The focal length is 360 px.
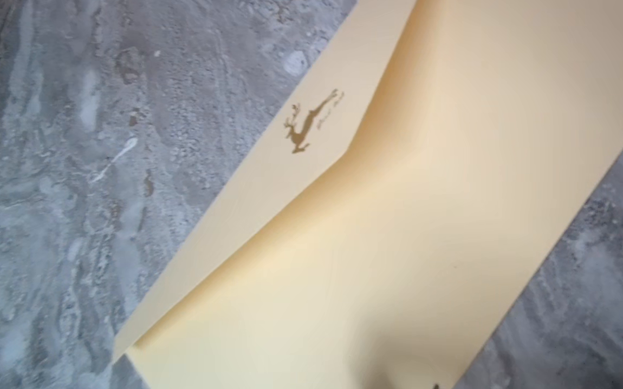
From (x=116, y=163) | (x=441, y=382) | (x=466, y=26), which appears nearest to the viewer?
(x=441, y=382)

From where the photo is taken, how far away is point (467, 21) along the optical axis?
0.416 feet

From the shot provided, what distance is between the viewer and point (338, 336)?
0.120 metres

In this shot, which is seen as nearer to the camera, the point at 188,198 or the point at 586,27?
the point at 586,27

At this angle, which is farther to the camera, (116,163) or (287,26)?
(116,163)

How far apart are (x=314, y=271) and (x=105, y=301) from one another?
96 millimetres

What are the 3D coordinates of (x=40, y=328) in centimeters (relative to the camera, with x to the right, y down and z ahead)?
(-11.5, 5.5, 17.9)

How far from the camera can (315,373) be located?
0.395ft

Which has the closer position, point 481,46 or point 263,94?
point 481,46

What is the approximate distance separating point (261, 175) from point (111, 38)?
0.400 feet

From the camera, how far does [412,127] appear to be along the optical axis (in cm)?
12.5

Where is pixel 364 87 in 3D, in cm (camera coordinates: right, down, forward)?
(2.1, -3.7, 13.7)

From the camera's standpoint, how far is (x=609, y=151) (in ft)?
0.319

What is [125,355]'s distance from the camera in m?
0.156

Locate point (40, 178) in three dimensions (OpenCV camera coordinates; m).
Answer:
(-0.129, -0.006, 0.204)

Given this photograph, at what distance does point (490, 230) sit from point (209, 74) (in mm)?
136

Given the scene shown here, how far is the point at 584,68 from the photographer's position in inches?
4.18

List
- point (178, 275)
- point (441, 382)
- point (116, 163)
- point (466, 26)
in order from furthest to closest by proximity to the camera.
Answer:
point (116, 163)
point (178, 275)
point (466, 26)
point (441, 382)

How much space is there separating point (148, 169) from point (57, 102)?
76mm

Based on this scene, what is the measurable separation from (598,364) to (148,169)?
0.182 metres

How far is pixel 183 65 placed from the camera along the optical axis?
0.183 m

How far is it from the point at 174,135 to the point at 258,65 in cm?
4.7

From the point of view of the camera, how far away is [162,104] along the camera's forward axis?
0.183 m
